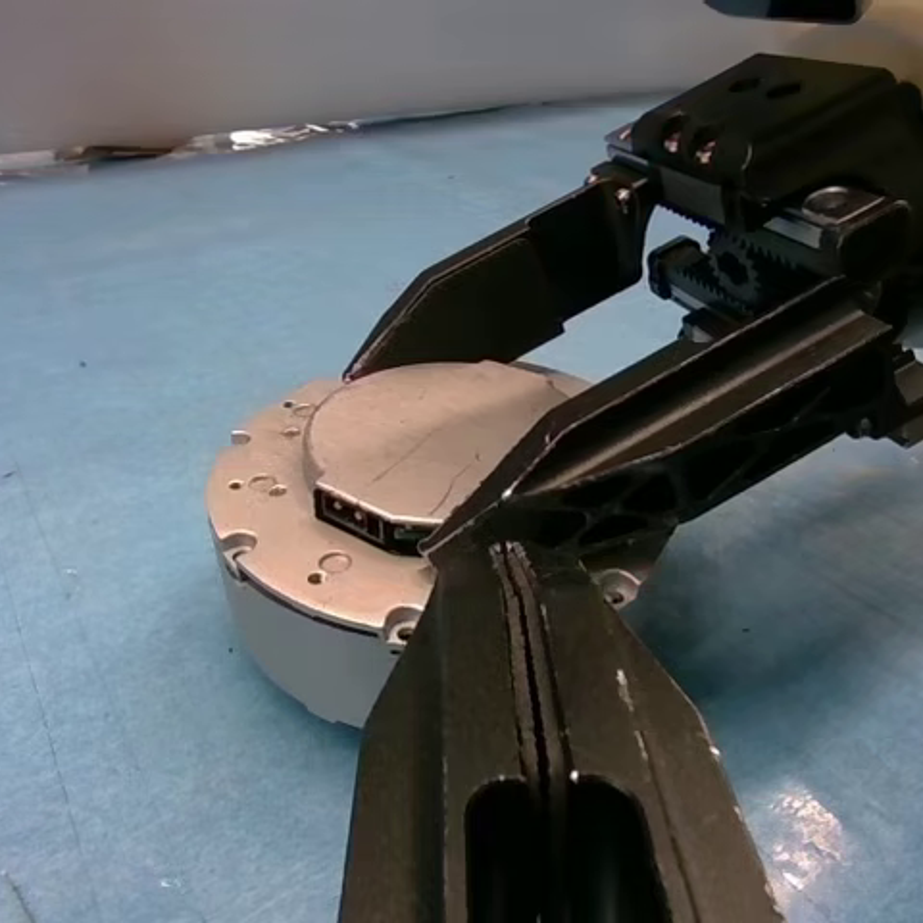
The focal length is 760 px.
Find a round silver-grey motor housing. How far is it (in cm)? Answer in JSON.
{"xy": [325, 495], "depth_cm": 12.8}
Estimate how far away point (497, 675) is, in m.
0.071
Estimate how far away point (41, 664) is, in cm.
15.5
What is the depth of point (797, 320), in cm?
11.1
